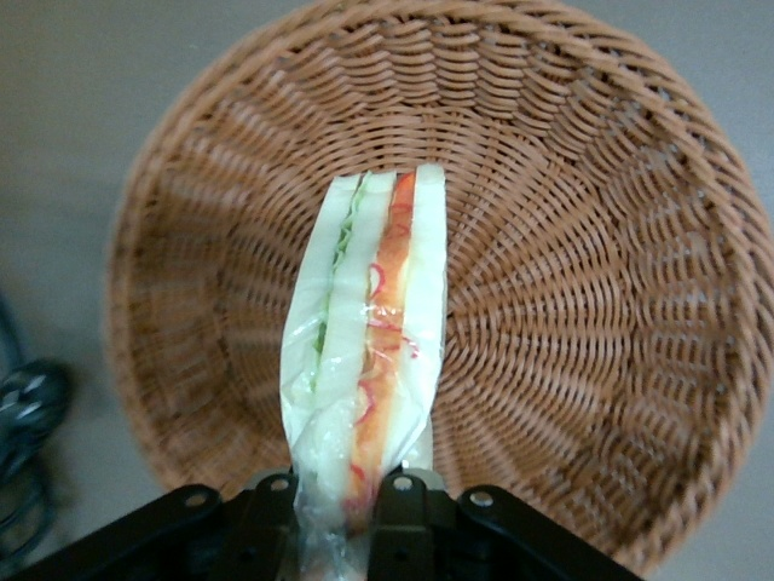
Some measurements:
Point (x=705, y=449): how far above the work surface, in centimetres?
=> It's 5.7 centimeters up.
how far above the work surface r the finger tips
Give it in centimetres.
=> I'd estimate 10.4 centimeters.
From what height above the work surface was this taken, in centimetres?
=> It's 25.4 centimeters up.
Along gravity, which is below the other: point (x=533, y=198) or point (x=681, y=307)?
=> Point (x=533, y=198) is lower.
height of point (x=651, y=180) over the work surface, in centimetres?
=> It's 3.9 centimeters up.
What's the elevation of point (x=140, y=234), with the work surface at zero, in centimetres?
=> It's 5.1 centimeters up.
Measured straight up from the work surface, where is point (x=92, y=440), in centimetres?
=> It's 0.0 centimeters up.
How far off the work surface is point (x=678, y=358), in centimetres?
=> It's 3.5 centimeters up.
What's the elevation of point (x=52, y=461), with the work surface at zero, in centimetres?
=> It's 0.0 centimeters up.
